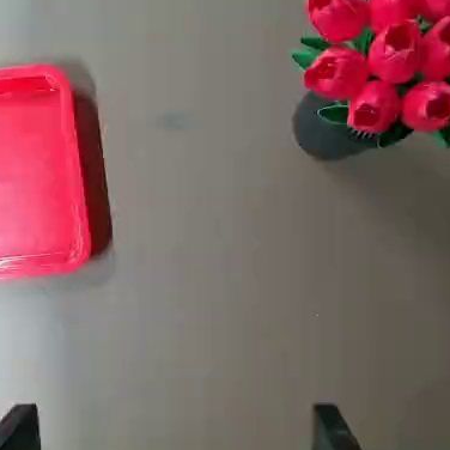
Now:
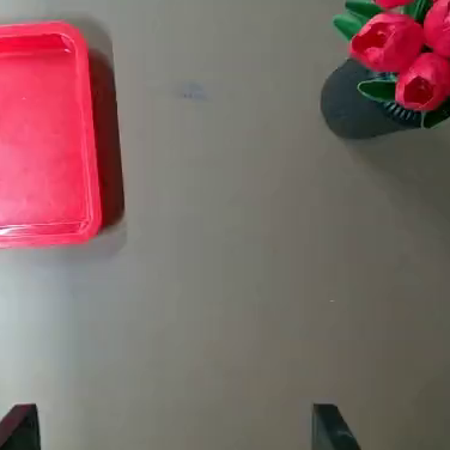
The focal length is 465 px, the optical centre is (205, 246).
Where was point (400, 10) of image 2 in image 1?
[349, 43]
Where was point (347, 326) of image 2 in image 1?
[333, 338]
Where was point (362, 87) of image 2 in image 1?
[321, 113]
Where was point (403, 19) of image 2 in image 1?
[348, 53]
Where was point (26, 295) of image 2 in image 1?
[21, 324]
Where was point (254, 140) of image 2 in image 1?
[233, 165]
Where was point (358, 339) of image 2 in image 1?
[345, 350]
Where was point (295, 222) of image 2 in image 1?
[276, 240]
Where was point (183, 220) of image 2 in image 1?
[170, 245]
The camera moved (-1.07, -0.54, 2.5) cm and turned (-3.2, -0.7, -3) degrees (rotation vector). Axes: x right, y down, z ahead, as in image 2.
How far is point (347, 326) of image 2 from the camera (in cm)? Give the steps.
Same point in image 1: (333, 338)
Lens distortion: small
Corrected for the turn = (333, 338) rotated by (3.2, 0.7, 3) degrees = (334, 318)
Parallax in x = 334 − 347 = -13 px
Pixels from centre = 334 − 205 = 129 px
Depth = (focal length × move right − pixels from centre × move ahead) / parallax = (465 × (-1.07) − 129 × 2.5) / (-13) = (-497.55 − 322.5) / (-13) = -820.05 / (-13) = 63.1 cm
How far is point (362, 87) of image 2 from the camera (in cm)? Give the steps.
Same point in image 1: (321, 113)
Lens distortion: small
Corrected for the turn = (321, 113) rotated by (3.2, 0.7, 3) degrees = (337, 91)
Parallax in x = 337 − 362 = -25 px
Pixels from centre = 337 − 205 = 132 px
Depth = (focal length × move right − pixels from centre × move ahead) / parallax = (465 × (-1.07) − 132 × 2.5) / (-25) = (-497.55 − 330) / (-25) = -827.55 / (-25) = 33.1 cm
